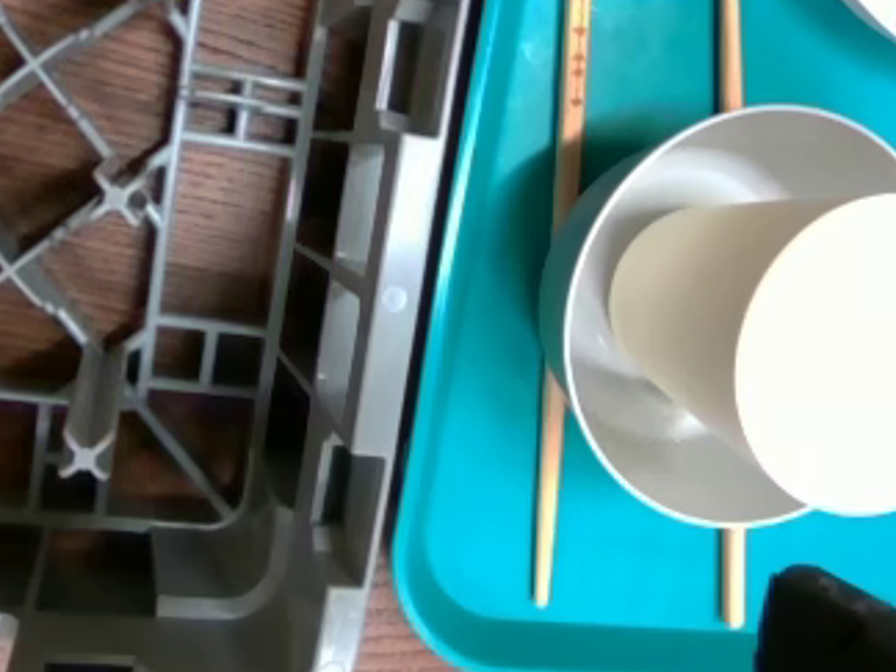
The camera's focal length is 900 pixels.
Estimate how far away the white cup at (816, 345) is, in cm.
21.0
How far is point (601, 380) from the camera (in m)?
0.293
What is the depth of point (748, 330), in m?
0.200
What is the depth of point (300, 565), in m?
0.209
